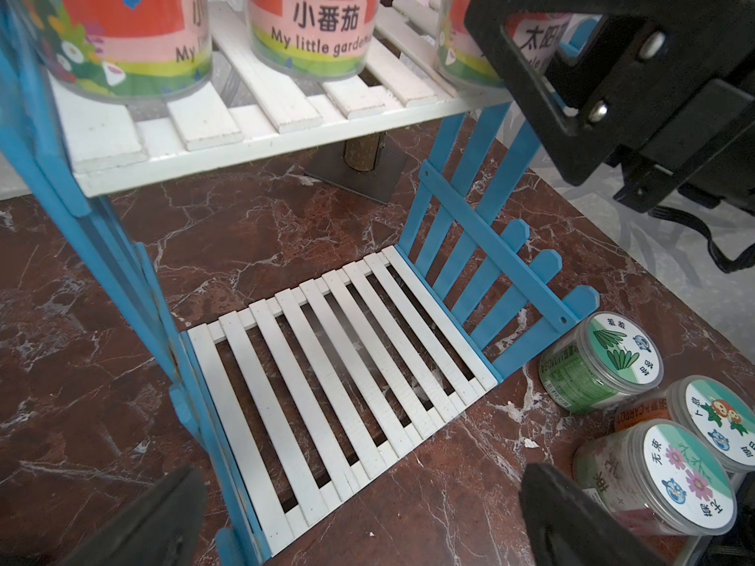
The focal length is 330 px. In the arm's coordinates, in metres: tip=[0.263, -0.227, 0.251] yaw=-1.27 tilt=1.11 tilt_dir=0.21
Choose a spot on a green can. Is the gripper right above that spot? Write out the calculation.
Green can: at (601, 366)
Where the gripper would land: (311, 530)
Offset right in the image ≈ 0.273 m
Offset up in the image ≈ 0.127 m
Image right, in the arm's axes = (cos(yaw), sin(yaw)) = (cos(-1.27), sin(-1.27)) = (0.296, -0.955)
Image up, in the arm's axes = (-sin(yaw), cos(yaw)) = (0.955, 0.296)
Move = offset right × image right + offset up × image up = 0.273 × (0.296, -0.955) + 0.127 × (0.955, 0.296) = (0.202, -0.223) m
New position = tip + move = (0.263, -0.227) + (0.202, -0.223) = (0.465, -0.450) m
Length of the move = √(0.202² + (-0.223)²) = 0.301 m
Lined up (within 0.02 m)? 0.301 ≥ 0.02, so no
